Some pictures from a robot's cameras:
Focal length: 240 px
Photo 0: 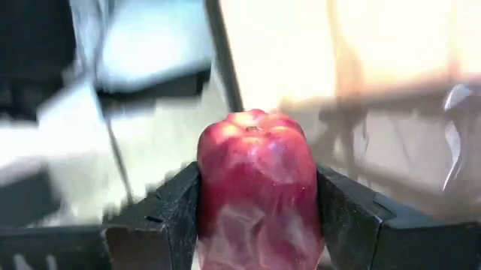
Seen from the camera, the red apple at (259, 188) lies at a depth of 7.8 cm.
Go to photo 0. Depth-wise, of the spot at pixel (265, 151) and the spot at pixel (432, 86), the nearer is the spot at pixel (265, 151).
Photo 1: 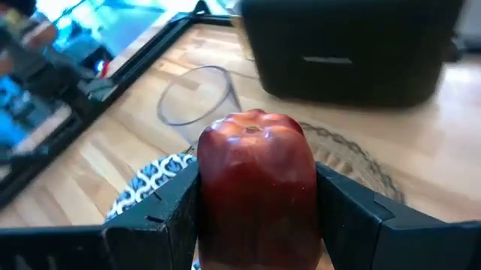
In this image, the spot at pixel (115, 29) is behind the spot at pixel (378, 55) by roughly 285.4 cm.
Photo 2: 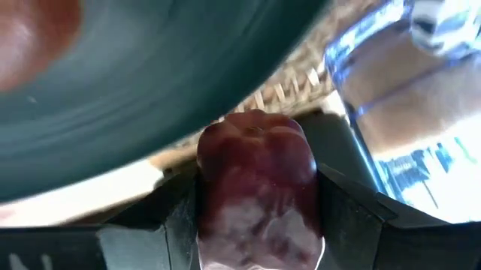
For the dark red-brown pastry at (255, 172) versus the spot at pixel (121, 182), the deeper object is the spot at pixel (121, 182).
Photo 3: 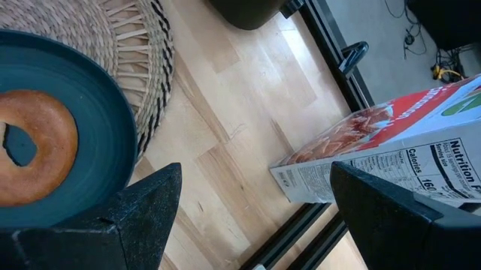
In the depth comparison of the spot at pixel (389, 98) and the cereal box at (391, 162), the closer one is the cereal box at (391, 162).
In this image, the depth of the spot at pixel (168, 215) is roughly 8.9 cm.
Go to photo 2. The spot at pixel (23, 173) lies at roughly 10.0 cm from the camera.
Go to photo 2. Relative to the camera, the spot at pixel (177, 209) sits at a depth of 6.9 cm.
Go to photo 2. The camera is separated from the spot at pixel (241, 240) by 8.0 cm.
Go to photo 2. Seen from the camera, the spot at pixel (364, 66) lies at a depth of 11.7 cm.
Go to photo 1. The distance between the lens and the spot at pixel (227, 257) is 8.2 cm.
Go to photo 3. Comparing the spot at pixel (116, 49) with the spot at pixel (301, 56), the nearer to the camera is the spot at pixel (116, 49).
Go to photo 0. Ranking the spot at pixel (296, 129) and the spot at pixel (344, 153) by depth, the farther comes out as the spot at pixel (344, 153).
